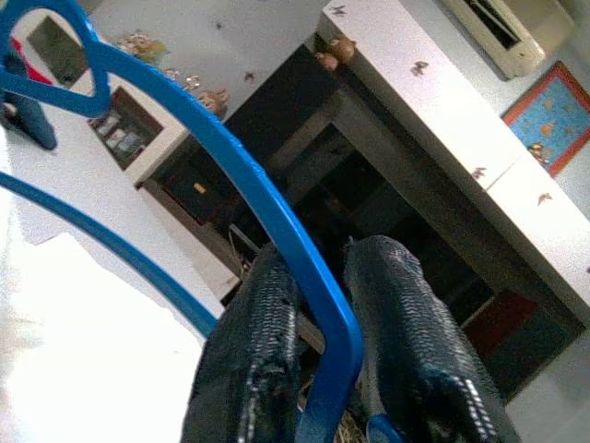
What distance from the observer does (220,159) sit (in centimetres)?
8.2

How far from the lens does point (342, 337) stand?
72 mm

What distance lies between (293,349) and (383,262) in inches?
1.09

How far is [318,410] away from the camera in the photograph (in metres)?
0.077

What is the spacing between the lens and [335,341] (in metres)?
0.073

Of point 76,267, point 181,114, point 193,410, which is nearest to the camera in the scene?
point 193,410

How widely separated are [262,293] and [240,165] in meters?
0.028

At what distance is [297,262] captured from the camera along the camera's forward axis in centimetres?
7.6

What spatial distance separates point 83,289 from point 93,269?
1.95 inches

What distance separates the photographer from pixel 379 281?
0.074m

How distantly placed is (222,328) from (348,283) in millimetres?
31

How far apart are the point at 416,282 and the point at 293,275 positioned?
0.96 inches

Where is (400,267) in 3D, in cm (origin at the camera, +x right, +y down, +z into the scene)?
(2.2, 1.0, 7.6)

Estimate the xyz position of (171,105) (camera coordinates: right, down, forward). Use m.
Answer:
(-0.028, -0.026, 0.087)

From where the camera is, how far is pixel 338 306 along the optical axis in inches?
2.85

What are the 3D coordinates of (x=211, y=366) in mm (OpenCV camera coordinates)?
(-14, 25, 61)

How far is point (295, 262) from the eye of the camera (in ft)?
0.249

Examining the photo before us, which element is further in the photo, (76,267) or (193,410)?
(76,267)

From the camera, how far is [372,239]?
0.287 ft

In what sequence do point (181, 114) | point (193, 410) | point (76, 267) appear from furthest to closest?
point (76, 267) → point (181, 114) → point (193, 410)

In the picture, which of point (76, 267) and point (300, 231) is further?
point (76, 267)
